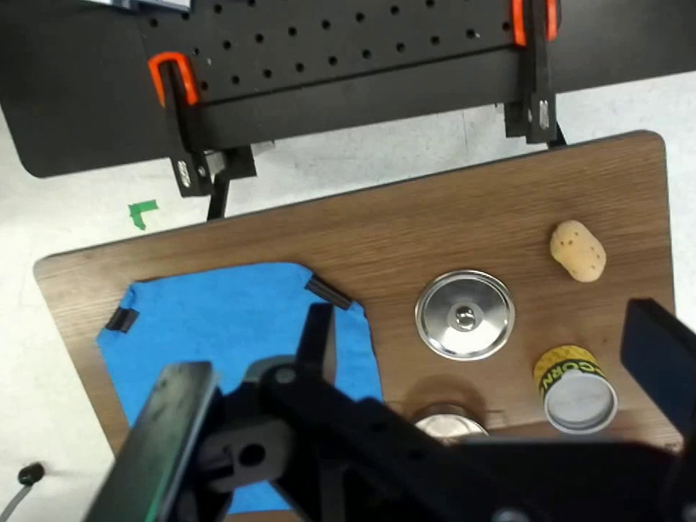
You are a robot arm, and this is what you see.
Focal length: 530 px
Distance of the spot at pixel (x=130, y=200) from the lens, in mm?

Approx. 1407 mm

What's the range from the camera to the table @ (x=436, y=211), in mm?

Approx. 507 mm

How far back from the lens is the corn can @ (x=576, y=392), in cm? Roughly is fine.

Approx. 49 cm

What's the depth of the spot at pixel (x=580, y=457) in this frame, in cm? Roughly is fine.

Approx. 9 cm

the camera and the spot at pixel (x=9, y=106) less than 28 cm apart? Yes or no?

No

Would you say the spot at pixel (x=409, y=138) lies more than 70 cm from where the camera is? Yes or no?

Yes

